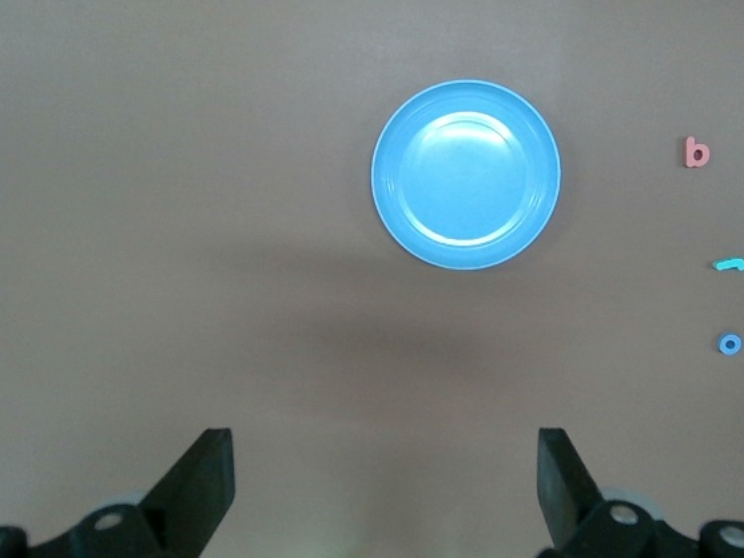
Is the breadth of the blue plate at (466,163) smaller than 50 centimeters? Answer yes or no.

yes

